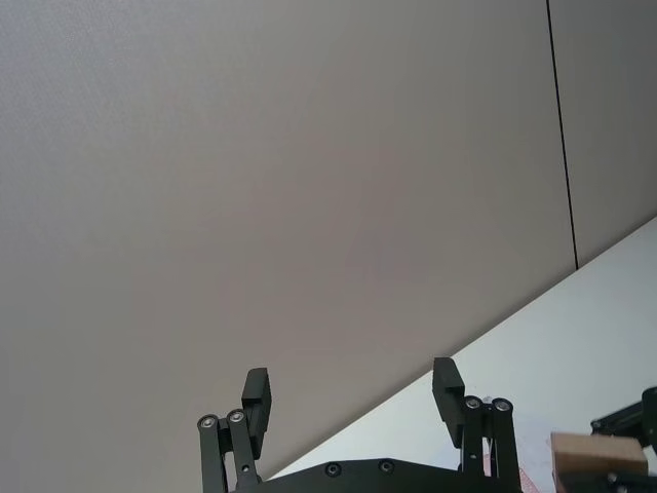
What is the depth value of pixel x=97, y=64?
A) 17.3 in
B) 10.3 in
B
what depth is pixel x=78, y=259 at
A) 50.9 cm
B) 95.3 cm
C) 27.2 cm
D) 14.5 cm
C
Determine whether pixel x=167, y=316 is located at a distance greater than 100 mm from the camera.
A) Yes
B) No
A
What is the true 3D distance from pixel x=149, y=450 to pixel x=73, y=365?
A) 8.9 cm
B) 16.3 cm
A
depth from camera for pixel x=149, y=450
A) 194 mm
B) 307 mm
B
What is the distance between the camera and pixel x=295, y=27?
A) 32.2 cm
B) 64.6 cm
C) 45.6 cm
A
